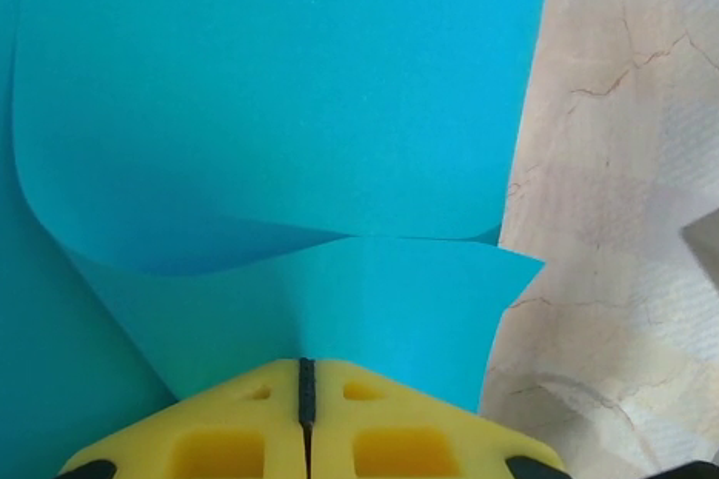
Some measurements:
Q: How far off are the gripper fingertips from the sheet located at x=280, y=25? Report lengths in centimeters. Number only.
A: 5.5
